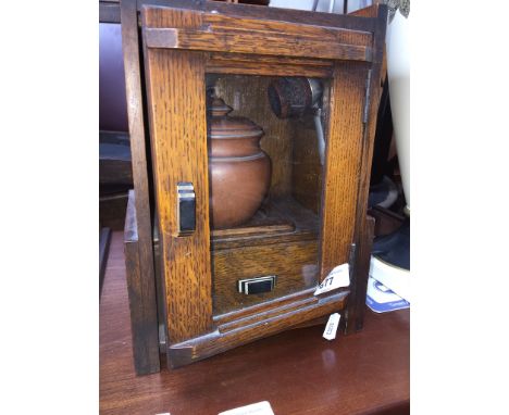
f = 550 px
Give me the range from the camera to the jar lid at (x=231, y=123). It's 607 millimeters away.
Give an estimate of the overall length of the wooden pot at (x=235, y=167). 131 millimeters or so.
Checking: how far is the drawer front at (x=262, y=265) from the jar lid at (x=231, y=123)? It's about 164 millimeters.
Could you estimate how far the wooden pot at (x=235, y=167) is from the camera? Depth: 610 millimeters.
